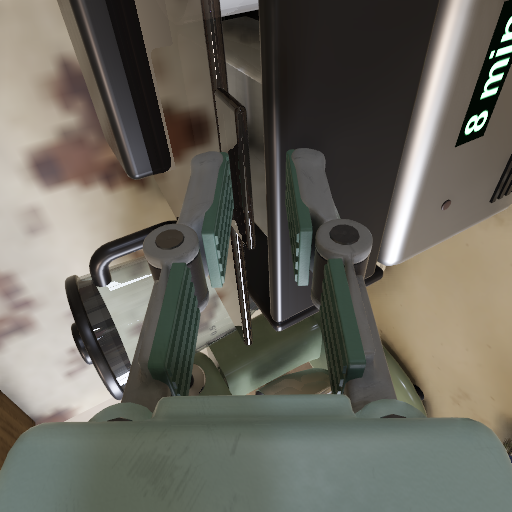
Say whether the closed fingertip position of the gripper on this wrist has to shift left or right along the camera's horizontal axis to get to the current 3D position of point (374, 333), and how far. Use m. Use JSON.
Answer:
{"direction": "right", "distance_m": 0.027}

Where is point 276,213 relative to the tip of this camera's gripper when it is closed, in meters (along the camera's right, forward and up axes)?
(0.009, 0.043, 0.001)

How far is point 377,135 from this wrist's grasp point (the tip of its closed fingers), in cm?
8.1

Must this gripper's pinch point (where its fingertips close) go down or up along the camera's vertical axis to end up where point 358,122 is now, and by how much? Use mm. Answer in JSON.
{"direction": "up", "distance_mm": 40}

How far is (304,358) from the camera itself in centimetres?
72.9

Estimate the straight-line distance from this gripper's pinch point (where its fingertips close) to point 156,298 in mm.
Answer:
58

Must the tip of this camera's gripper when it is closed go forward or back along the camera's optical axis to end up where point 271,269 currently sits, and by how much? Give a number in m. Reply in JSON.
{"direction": "forward", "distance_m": 0.073}

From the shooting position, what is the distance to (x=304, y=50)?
0.441 feet

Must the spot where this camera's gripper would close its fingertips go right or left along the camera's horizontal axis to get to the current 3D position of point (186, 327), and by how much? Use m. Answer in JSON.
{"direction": "left", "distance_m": 0.018}

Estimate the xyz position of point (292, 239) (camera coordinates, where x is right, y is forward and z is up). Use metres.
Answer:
(0.012, 0.124, 0.005)

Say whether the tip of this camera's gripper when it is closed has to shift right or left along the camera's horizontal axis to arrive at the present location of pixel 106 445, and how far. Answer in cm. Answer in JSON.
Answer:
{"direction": "left", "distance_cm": 2.2}

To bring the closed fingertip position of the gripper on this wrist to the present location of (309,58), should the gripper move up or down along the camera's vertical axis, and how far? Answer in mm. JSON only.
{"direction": "up", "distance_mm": 52}

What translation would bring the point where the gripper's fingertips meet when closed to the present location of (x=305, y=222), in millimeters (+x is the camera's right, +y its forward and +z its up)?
(13, -27, -9)

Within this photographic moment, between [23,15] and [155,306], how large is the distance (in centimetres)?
48.9

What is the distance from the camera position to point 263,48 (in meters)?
0.13

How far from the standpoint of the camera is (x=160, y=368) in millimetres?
78

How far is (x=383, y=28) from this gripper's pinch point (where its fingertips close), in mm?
83

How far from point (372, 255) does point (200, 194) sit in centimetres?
15.7

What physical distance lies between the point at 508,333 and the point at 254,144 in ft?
1.02

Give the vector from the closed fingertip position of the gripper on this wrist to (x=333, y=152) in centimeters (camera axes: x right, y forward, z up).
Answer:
(3.4, 3.7, 2.7)
